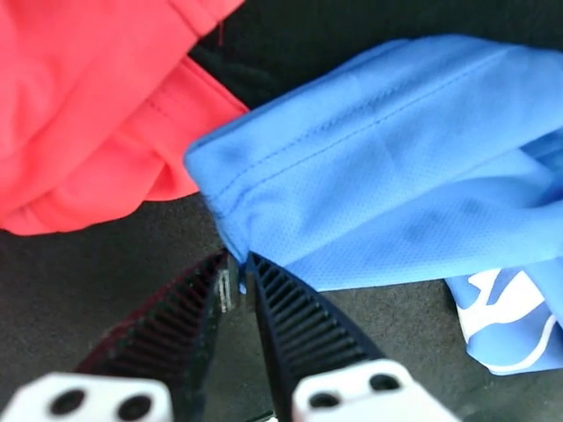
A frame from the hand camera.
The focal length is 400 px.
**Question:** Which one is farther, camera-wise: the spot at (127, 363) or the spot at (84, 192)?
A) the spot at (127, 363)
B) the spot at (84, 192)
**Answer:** B

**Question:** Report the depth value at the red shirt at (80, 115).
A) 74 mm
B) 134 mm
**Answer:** B

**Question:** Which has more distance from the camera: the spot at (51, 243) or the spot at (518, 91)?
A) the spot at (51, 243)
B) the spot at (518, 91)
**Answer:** A

